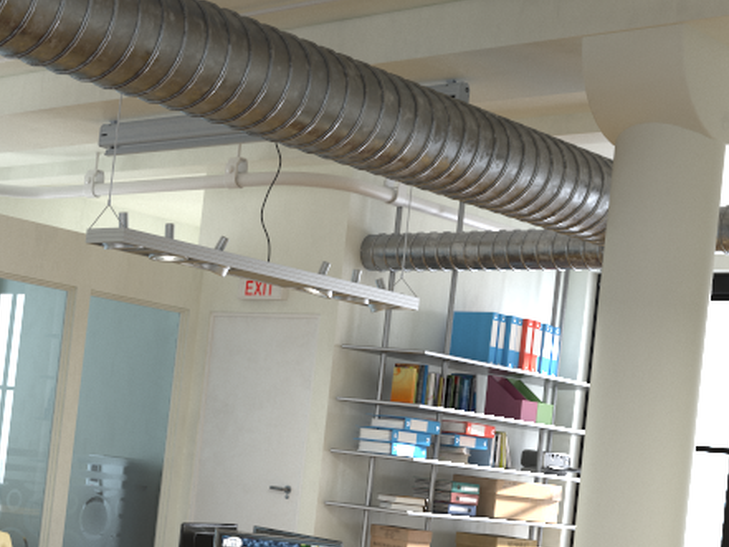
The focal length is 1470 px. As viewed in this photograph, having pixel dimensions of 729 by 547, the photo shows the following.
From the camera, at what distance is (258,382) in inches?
531

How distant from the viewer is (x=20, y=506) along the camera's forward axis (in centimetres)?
1225

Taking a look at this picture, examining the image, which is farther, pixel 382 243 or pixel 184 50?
pixel 382 243

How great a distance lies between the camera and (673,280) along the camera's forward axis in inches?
331

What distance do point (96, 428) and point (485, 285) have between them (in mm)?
4063

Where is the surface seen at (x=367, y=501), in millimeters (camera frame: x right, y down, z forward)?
(32, 1953, 13137)

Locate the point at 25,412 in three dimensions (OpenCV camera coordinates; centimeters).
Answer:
(-277, 116, 1230)

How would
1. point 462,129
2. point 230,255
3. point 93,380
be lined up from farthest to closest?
point 93,380
point 230,255
point 462,129

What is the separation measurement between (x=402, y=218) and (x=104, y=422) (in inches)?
125

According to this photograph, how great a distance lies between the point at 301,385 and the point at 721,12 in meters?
5.97

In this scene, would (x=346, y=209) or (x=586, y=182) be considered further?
(x=346, y=209)

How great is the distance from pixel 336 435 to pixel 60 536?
2.52 meters

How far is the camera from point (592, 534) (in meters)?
8.32

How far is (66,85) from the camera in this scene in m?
10.8

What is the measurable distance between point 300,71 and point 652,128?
6.94ft

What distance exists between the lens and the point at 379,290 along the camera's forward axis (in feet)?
34.2

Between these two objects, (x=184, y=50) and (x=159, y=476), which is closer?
(x=184, y=50)

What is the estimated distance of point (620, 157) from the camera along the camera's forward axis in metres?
8.64

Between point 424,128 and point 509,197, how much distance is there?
1.06 m

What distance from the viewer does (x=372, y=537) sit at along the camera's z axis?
43.3 ft

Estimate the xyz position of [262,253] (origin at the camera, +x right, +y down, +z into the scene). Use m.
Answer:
(-0.89, -0.19, 13.67)

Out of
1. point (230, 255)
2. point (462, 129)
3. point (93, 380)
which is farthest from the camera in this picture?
point (93, 380)

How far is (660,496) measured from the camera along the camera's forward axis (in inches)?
326
